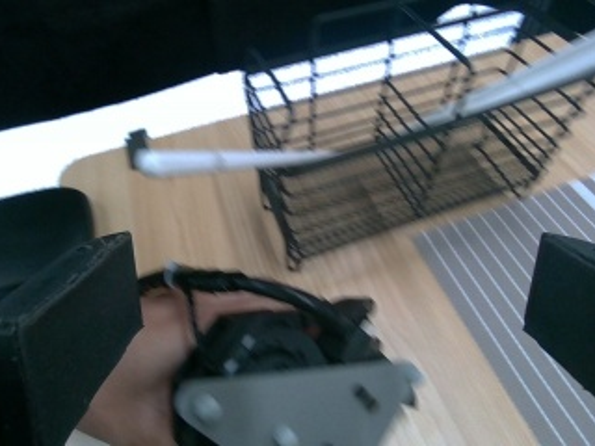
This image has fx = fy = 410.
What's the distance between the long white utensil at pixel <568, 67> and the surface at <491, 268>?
14.1 cm
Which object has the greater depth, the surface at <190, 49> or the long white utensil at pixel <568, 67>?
the surface at <190, 49>
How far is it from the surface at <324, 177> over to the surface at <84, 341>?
30.1 cm
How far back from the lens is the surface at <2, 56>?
94.0 cm
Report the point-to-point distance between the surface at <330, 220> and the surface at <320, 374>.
20.2 cm
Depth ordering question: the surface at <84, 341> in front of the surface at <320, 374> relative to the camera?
yes
